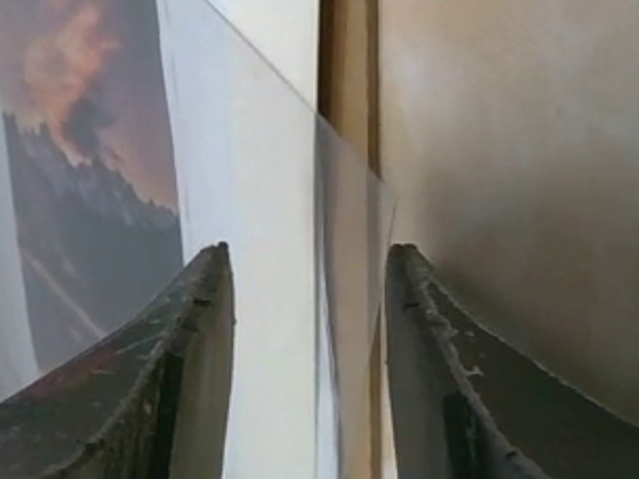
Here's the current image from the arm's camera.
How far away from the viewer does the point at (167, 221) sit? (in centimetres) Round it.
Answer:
24 cm
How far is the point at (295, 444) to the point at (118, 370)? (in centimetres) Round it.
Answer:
11 cm
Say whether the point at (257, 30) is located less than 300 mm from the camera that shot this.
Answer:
yep
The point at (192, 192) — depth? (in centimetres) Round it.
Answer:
22 cm
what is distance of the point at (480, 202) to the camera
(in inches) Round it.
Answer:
5 in
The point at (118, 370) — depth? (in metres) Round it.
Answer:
0.09 m
